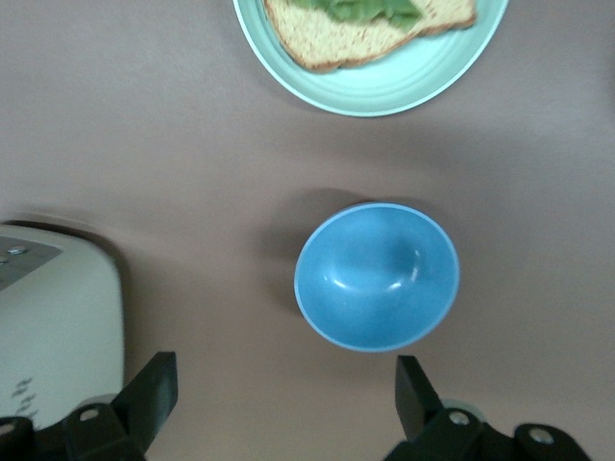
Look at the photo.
In three-dimensional space, how far apart are the spot at pixel (x=587, y=427) and the spot at pixel (x=176, y=146)? Tell me briefly. Roughly 0.538 metres in a straight line.
Estimate the camera's range to the spot at pixel (x=221, y=331). Tell me briefly. The depth is 0.385 metres.
I need to know which of the spot at pixel (x=82, y=311) and the spot at pixel (x=587, y=427) is farther from the camera. Tell me briefly. The farther one is the spot at pixel (x=587, y=427).
Estimate the distance between the camera and the spot at pixel (x=27, y=176). Tell me briefly. It's 0.329 metres away.
The spot at pixel (x=176, y=146): less than 0.1 metres from camera? no
depth of the spot at pixel (x=516, y=205)
Tell me briefly. The spot at pixel (x=516, y=205) sits about 0.339 metres away.
Work out how far the spot at pixel (x=116, y=66) is from the camera's viewpoint. Tell me briefly. The camera is 0.300 metres from the spot at pixel (x=116, y=66).
